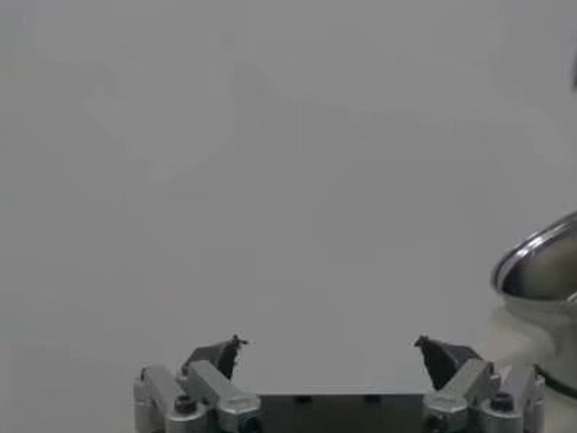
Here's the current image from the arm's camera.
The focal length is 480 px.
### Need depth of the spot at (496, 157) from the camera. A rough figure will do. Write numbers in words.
Fifty-eight centimetres

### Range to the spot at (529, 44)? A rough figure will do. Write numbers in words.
Fifty-eight centimetres

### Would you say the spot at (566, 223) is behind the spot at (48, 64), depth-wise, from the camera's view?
No

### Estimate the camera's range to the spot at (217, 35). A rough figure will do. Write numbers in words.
Fifty-eight centimetres

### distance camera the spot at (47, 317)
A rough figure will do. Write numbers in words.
Fifty-nine centimetres

